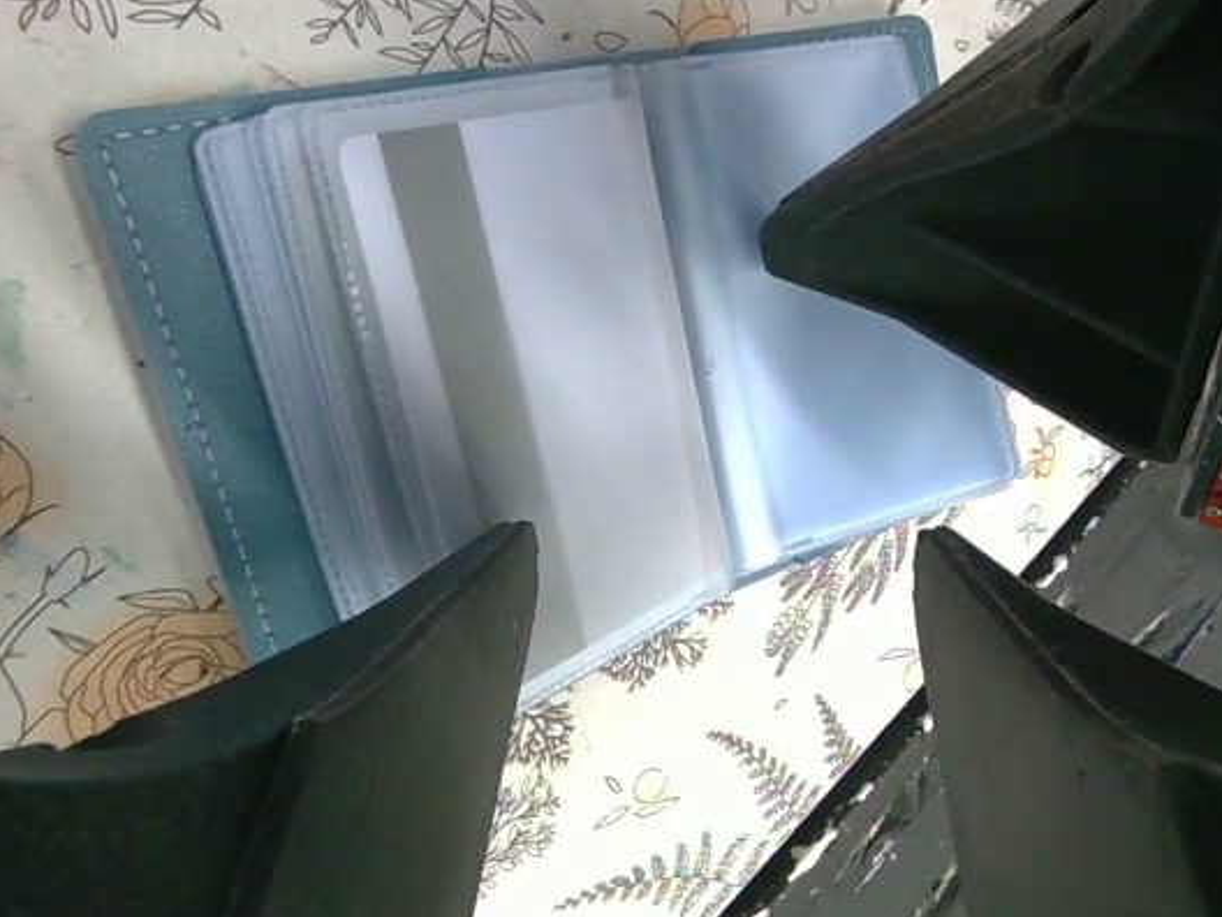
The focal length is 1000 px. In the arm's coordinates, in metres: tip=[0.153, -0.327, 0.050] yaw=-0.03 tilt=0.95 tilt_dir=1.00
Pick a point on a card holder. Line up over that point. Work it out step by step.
Card holder: pixel (172, 383)
Spot straight below the gripper: (625, 508)
Gap right in the image ≈ -0.068 m
Gap up in the image ≈ 0.024 m
Image right, in the arm's axes = (cos(yaw), sin(yaw)) = (cos(-0.03), sin(-0.03)) = (1.000, -0.030)
Image up, in the arm's axes = (-sin(yaw), cos(yaw)) = (0.030, 1.000)
Move = gap right × image right + gap up × image up = -0.068 × (1.000, -0.030) + 0.024 × (0.030, 1.000) = (-0.067, 0.026) m
Target = tip + move = (0.153, -0.327) + (-0.067, 0.026) = (0.086, -0.301) m
Length of the move = √((-0.067)² + 0.026²) = 0.072 m
Lined up before the move (within 0.02 m)? 0.072 ≥ 0.02, so no
